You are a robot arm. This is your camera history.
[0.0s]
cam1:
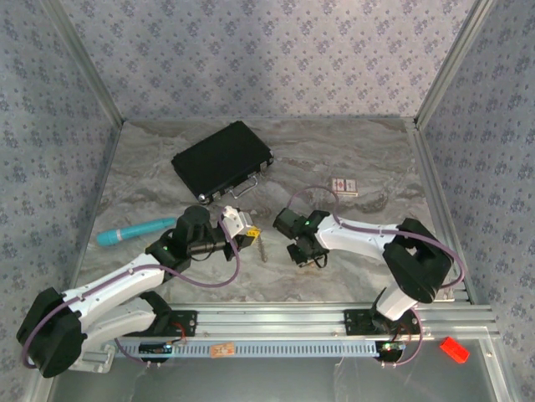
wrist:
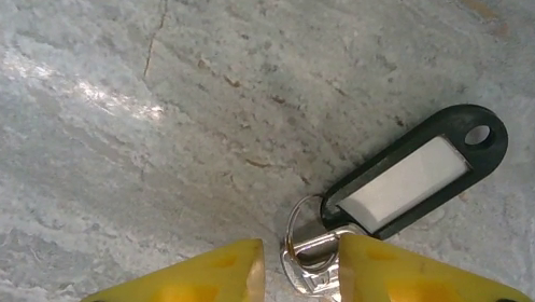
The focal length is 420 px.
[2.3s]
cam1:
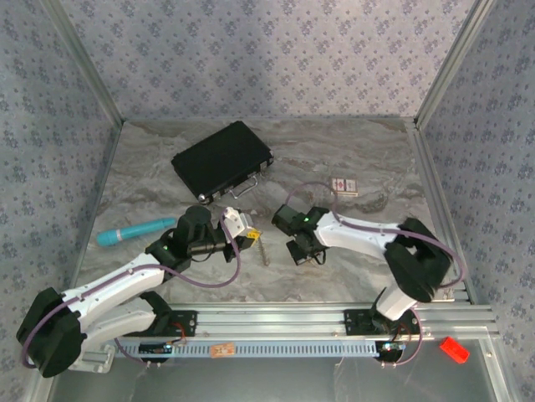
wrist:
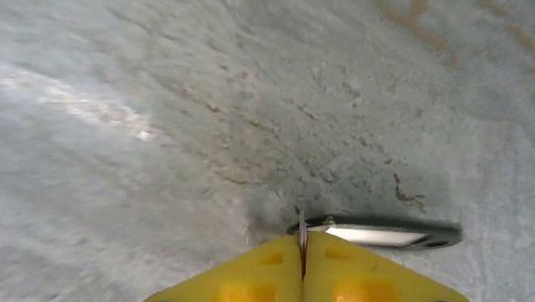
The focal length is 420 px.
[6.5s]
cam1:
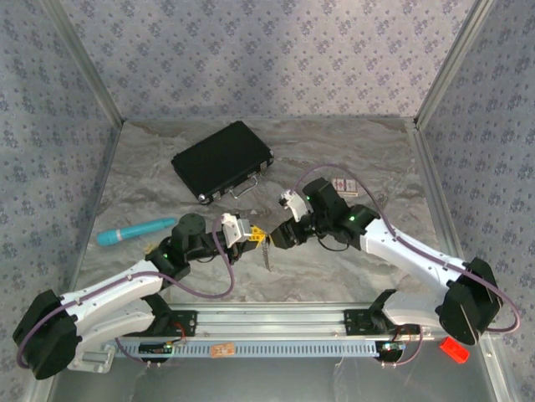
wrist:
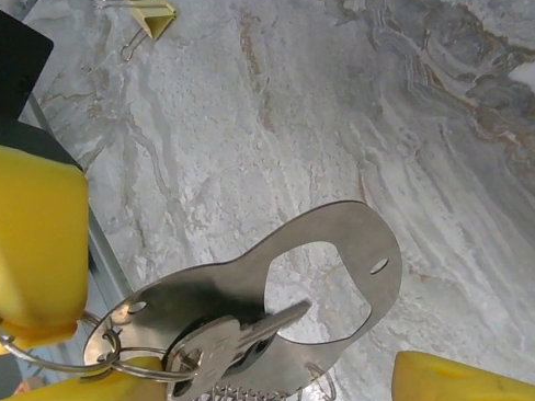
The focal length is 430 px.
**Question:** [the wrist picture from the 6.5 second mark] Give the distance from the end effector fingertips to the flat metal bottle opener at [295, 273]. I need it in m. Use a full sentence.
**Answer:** From the end effector fingertips to the flat metal bottle opener at [295, 273] it is 0.181 meters.

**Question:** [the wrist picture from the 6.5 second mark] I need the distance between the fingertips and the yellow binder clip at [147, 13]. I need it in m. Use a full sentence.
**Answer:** The yellow binder clip at [147, 13] is located 0.387 meters from the end effector's fingertips.

